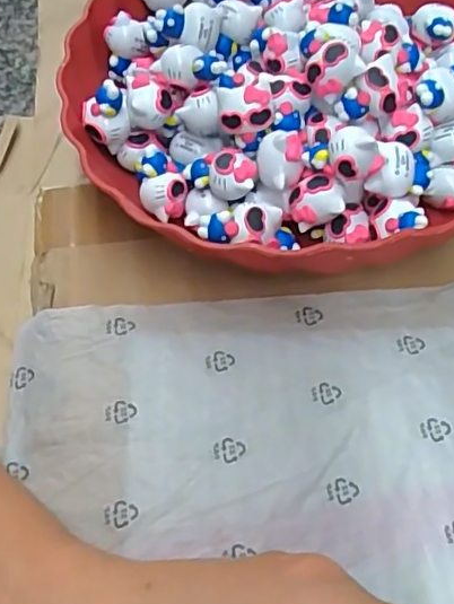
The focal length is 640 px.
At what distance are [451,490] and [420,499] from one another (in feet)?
0.043

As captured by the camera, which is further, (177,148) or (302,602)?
(177,148)

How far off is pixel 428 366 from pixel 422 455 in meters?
0.039

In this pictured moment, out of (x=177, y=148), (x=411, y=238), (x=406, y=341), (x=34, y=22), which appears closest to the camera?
(x=411, y=238)

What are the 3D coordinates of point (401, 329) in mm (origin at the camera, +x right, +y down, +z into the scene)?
(78, 12, 286)

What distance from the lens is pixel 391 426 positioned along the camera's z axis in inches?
10.30

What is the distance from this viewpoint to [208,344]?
0.279 m

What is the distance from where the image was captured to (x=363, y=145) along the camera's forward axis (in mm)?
260

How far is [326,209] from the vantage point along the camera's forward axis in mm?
280

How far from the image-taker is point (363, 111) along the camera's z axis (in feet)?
0.971

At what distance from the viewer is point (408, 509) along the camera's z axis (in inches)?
9.77

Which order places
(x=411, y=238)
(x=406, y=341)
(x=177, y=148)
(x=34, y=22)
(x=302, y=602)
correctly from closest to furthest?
(x=302, y=602)
(x=411, y=238)
(x=406, y=341)
(x=177, y=148)
(x=34, y=22)

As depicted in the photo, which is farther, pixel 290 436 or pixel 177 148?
pixel 177 148

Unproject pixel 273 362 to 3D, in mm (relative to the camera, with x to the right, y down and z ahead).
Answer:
(20, 26, 275)

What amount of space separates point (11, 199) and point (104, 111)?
7.3 cm

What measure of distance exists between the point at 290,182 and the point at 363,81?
5.8 cm

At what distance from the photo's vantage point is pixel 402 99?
293mm

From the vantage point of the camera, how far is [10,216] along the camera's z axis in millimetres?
325

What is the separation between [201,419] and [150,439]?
21 mm

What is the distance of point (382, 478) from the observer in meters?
0.253

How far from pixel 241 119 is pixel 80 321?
0.373ft

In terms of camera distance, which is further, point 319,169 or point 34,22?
point 34,22

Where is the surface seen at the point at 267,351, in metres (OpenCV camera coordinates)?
(0.017, 0.021, 0.279)
